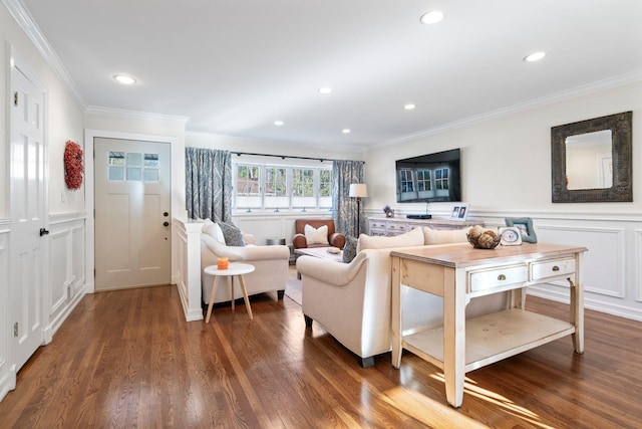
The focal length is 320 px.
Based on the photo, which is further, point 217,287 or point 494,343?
point 217,287

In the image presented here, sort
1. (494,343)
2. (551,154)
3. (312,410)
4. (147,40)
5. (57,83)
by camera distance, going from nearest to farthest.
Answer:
1. (312,410)
2. (494,343)
3. (147,40)
4. (57,83)
5. (551,154)

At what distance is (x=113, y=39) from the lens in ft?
8.24

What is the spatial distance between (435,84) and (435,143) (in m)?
2.12

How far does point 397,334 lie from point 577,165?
304cm

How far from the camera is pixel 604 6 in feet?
6.86

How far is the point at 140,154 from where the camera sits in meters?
4.48

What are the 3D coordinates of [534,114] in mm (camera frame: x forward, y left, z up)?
(4016, -2637, 1241)

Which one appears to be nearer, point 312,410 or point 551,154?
point 312,410

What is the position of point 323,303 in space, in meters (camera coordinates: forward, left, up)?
(2.67, -0.02, -0.74)

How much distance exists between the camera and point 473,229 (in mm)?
2322

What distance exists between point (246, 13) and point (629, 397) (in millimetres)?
3332

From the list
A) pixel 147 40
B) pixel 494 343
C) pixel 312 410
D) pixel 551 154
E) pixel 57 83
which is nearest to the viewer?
pixel 312 410

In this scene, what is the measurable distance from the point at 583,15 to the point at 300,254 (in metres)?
4.55

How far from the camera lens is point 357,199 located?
23.0ft

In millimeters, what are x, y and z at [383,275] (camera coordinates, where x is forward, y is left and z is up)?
(2215, -428, -417)

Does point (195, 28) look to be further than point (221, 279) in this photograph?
No

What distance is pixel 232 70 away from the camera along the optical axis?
3072 mm

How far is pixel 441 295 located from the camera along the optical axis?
1.85 metres

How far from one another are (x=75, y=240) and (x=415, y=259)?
3.74 meters

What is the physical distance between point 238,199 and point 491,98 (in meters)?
4.41

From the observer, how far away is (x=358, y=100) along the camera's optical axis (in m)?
3.92

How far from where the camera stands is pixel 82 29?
2381 millimetres
